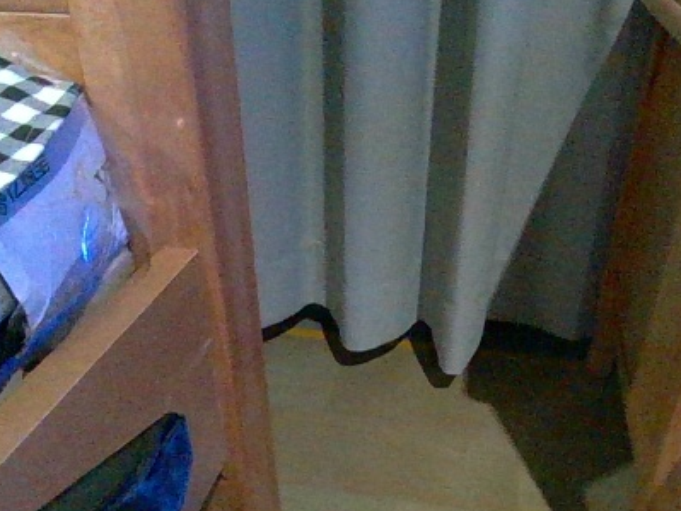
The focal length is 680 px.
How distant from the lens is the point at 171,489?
9.5 centimetres

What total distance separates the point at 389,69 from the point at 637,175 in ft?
0.916

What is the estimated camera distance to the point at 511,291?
2.871 ft

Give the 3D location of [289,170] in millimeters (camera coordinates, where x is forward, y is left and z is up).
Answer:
(820, 59, 100)

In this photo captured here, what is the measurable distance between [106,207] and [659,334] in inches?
16.52

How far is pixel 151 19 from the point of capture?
32.6 cm

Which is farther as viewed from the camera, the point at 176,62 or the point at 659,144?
the point at 659,144

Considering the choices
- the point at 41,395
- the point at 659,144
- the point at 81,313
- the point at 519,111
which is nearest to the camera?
the point at 41,395

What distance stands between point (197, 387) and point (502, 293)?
562 mm

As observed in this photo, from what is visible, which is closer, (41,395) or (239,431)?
(41,395)

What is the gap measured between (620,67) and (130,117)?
54.8 cm

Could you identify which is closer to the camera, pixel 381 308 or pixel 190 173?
pixel 190 173

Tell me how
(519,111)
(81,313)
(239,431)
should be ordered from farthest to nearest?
1. (519,111)
2. (239,431)
3. (81,313)

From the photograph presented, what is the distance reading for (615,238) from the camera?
0.734 metres

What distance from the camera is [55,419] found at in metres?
0.261

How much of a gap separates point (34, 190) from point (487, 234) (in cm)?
57.1

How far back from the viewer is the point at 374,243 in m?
0.830

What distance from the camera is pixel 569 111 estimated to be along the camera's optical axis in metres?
0.740

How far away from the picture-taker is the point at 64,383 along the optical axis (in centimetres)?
27.2

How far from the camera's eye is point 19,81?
345 mm

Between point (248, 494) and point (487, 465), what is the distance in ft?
1.208

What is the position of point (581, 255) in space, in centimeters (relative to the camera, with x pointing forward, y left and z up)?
(82.3, -29.8, 0.0)

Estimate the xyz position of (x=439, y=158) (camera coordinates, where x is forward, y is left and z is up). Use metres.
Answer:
(0.790, -0.115, 0.112)
